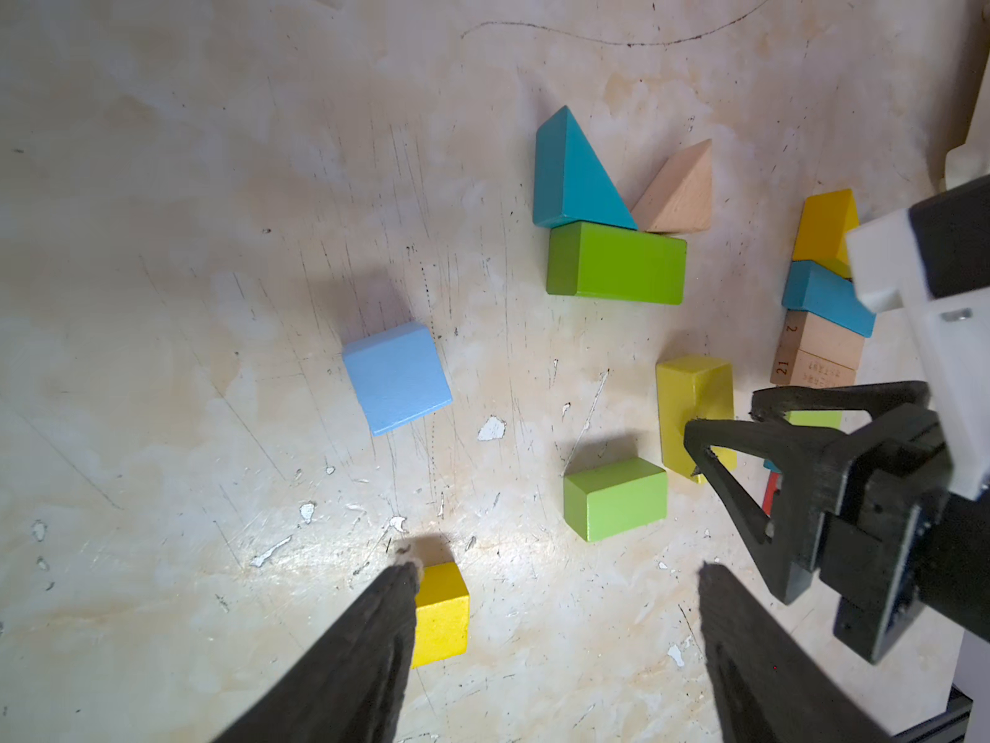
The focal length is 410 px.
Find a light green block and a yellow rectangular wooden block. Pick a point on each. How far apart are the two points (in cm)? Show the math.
Light green block: at (604, 261), depth ≈ 18.1 cm
Yellow rectangular wooden block: at (443, 599), depth ≈ 17.1 cm
Difference across the image ≈ 14.9 cm
Depth difference = 18.1 - 17.1 = 1.0 cm
Distance = sqrt(difference across the image^2 + depth difference^2) = sqrt(14.9^2 + 1.0^2) = 14.9 cm
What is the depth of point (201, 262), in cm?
14.2
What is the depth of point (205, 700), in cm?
15.8
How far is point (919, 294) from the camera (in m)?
0.137
